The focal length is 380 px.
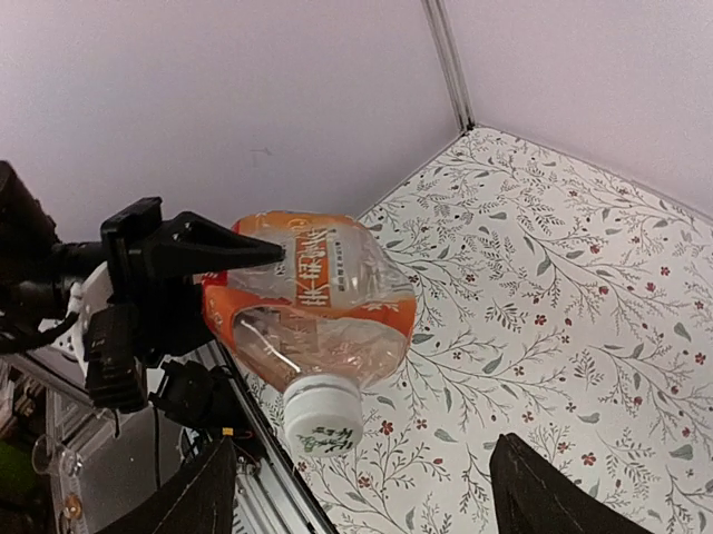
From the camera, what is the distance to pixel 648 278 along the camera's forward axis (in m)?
0.430

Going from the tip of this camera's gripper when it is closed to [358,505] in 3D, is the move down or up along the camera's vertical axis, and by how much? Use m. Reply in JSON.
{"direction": "down", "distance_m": 0.242}

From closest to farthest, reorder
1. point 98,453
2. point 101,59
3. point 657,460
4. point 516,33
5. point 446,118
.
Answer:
point 657,460 < point 101,59 < point 516,33 < point 98,453 < point 446,118

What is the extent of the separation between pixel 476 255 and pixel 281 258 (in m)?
0.429

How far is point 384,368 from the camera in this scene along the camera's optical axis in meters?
0.183

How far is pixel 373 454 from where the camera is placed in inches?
17.27

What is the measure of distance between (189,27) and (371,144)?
413 mm

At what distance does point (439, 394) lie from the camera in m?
0.460

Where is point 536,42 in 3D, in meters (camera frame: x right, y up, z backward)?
(0.309, 0.386, -0.530)

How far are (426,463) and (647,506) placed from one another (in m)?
0.274

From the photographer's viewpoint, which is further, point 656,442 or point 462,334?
point 462,334

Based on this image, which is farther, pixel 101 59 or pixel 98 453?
pixel 98 453

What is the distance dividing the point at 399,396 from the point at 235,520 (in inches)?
11.68

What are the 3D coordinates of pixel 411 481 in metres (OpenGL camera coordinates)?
(0.064, -0.258, -0.401)

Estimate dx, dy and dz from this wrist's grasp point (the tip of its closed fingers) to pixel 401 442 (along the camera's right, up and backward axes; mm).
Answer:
(53, -169, -344)

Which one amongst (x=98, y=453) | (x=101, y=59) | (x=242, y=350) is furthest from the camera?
(x=98, y=453)

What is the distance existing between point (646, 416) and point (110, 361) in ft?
1.649

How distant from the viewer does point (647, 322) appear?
397mm

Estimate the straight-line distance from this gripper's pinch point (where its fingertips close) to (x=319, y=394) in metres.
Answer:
0.040

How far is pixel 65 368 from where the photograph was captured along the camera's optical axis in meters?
0.544

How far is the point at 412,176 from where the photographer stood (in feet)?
2.491

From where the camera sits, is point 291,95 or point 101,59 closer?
point 101,59

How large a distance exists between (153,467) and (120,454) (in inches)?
4.27

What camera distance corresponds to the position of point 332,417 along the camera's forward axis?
0.405 feet

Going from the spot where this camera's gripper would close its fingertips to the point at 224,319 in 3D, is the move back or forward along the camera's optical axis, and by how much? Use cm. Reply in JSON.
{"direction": "forward", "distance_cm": 7.9}

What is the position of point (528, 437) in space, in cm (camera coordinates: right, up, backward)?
(19.9, -20.2, -38.1)

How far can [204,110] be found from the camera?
52.6 cm
